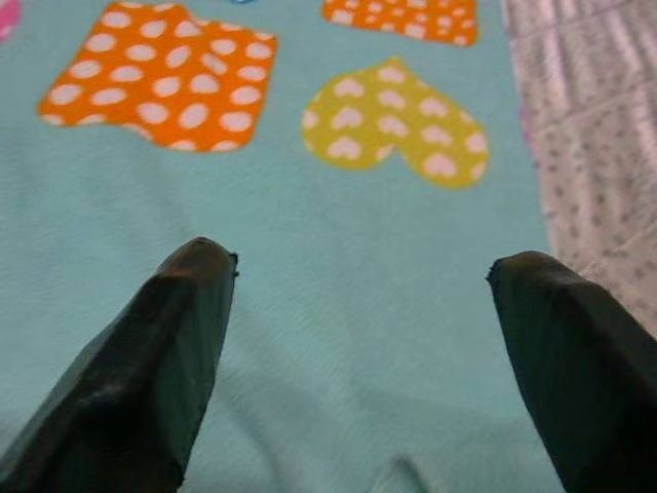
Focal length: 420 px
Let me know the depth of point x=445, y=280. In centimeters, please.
About 22.2cm.
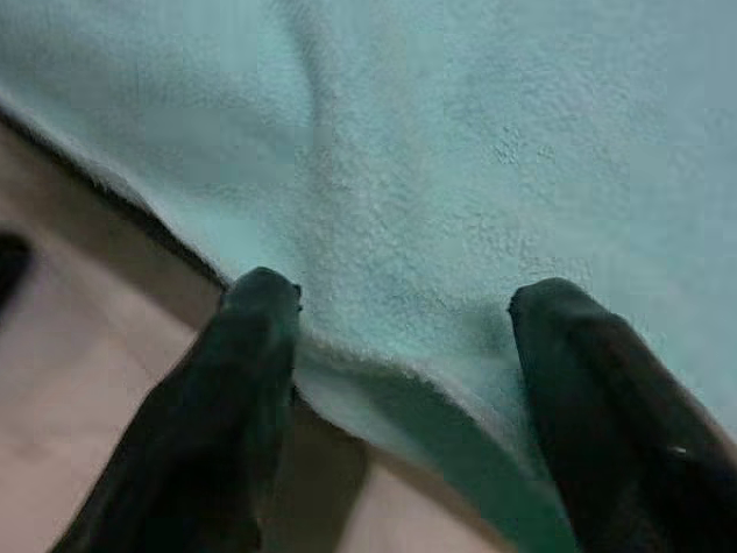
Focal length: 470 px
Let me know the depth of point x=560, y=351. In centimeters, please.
About 7.7cm.
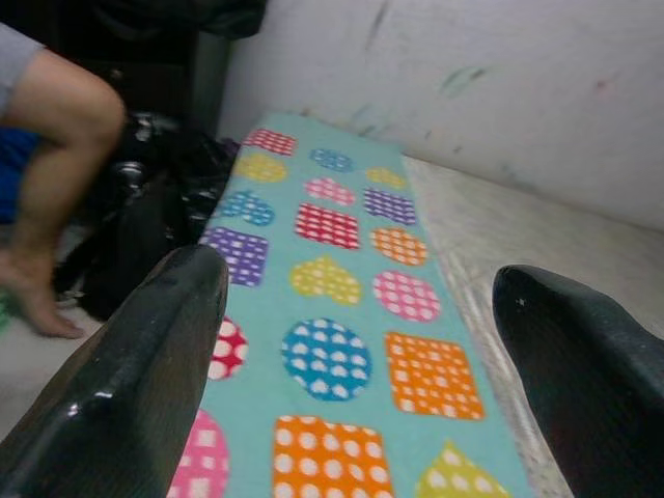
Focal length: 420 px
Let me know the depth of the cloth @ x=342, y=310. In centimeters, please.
About 67.7cm.
